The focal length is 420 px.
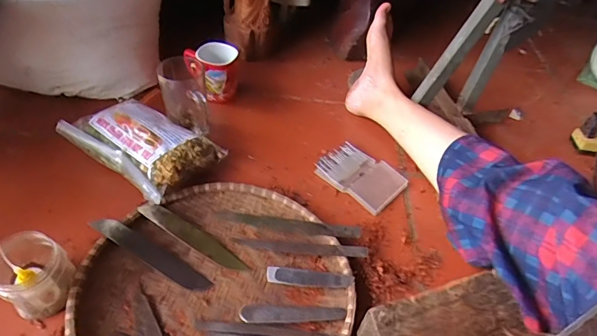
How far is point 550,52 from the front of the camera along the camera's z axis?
0.983 metres

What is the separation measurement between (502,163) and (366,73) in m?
0.332

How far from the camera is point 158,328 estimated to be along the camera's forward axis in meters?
0.501

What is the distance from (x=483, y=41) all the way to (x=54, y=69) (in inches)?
29.53

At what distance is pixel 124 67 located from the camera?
786mm

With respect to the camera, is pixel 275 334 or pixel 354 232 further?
pixel 354 232

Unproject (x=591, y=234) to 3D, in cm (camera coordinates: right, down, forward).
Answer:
(32.6, 7.4, 46.6)

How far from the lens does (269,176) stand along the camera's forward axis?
0.702 meters

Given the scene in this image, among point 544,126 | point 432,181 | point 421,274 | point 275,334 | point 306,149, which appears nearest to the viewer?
point 275,334

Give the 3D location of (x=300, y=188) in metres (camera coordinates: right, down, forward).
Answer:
(0.004, 0.034, 0.689)

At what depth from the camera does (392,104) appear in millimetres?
756

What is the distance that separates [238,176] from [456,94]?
1.492ft

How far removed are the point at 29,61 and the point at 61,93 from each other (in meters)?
0.072

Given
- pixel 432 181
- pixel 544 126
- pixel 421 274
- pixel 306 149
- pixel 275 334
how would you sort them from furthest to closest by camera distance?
pixel 544 126
pixel 306 149
pixel 432 181
pixel 421 274
pixel 275 334

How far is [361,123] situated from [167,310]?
492 mm

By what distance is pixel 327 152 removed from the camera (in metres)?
0.748

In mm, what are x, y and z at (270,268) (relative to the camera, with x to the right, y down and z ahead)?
(-38, 138, 577)

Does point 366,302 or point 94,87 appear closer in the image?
point 366,302

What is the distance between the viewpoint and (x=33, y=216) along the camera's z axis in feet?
2.030

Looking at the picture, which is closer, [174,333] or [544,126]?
[174,333]

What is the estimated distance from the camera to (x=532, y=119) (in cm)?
85.6

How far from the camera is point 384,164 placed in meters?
0.729

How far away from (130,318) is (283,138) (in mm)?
394
